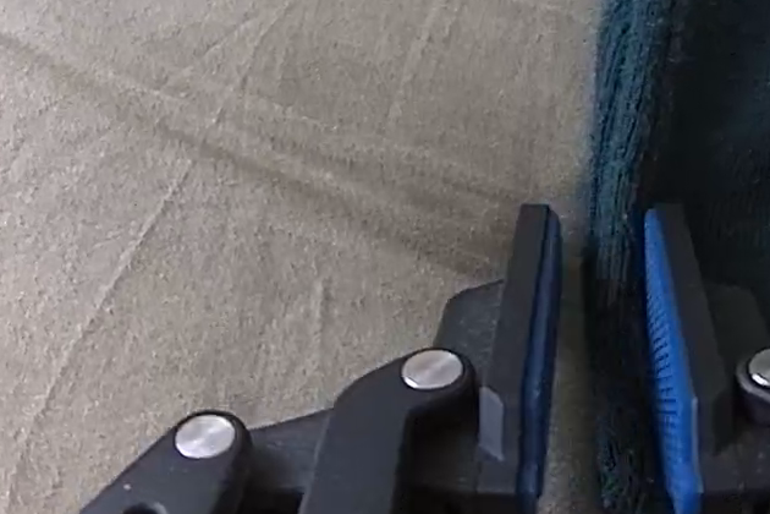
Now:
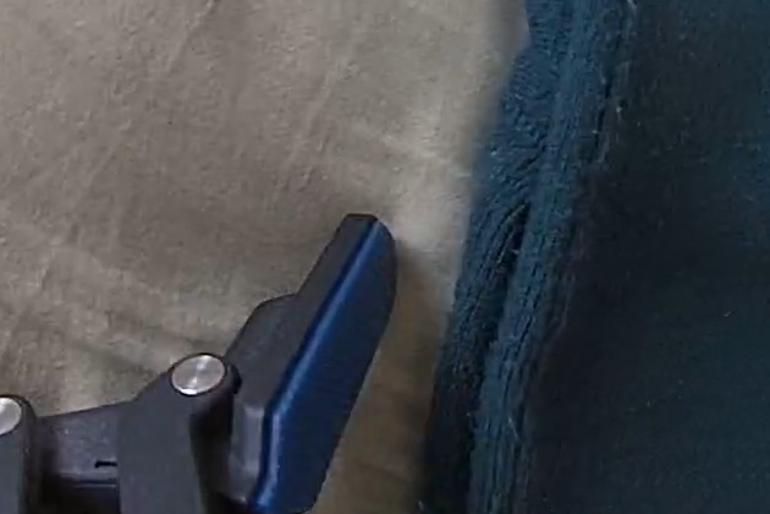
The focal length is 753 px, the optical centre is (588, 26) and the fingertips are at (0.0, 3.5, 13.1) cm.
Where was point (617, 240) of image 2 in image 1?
[727, 47]
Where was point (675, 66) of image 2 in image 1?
out of view
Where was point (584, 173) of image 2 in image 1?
out of view
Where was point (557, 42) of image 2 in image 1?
out of view
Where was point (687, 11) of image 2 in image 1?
out of view
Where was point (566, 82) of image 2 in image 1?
out of view
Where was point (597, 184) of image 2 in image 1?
out of view
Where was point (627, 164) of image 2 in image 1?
out of view
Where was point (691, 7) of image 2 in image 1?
out of view
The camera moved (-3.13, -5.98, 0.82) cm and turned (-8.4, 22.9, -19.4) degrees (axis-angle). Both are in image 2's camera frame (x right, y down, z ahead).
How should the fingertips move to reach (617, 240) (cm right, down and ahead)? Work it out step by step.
Same point in image 1: (727, 47)
Lens distortion: small
With the camera's turn undone = (727, 47) rotated by (8.4, -22.9, 19.4) degrees = (431, -69)
Parallax in y = -69 - 240 = -309 px
Pixels from centre = -69 - 26 = -95 px
Depth = (focal length * move down - pixels from centre * move ahead) / parallax = (753 * (-5.98) - (-95) * 0.82) / (-309) = (-4502.94 - (-77.9)) / (-309) = -4425.04 / (-309) = 14.3 cm
Right of the camera = (x - centre x) * depth / focal length = (617 - 588) * 14.3 / 753 = 0.6 cm
Down from the camera = (y - centre y) * depth / focal length = (240 - 26) * 14.3 / 753 = 4.1 cm
From the fingertips = (right, down, depth) - fingertips = (0.6, 4.1, 14.3) - (0.0, 3.5, 13.1) = (0.6, 0.6, 1.2) cm
Is that point where the fingertips would close? maybe
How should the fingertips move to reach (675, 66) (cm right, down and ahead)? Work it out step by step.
Same point in image 1: out of view, so can't triangulate
Estimated depth ~ 16.4 cm
Right of the camera = (x - centre x) * depth / focal length = (675 - 588) * 16.4 / 753 = 1.9 cm
Down from the camera = (y - centre y) * depth / focal length = (66 - 26) * 16.4 / 753 = 0.9 cm
From the fingertips = (right, down, depth) - fingertips = (1.9, 0.9, 16.4) - (0.0, 3.5, 13.1) = (1.9, -2.6, 3.3) cm
Is that point where the fingertips would close? no
